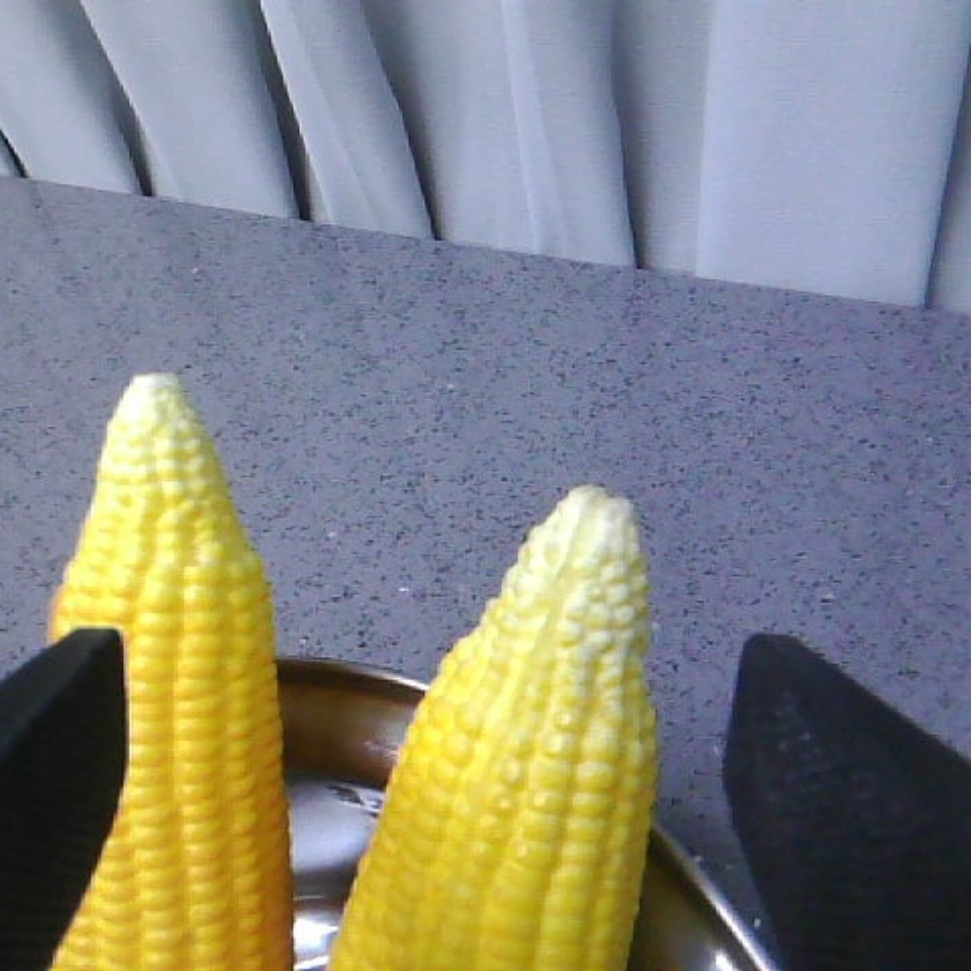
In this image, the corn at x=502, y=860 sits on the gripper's right.
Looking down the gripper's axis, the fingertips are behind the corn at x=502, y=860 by 1.0 in.
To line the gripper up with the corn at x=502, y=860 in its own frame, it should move 0.4 in to the right and 1.8 in down.
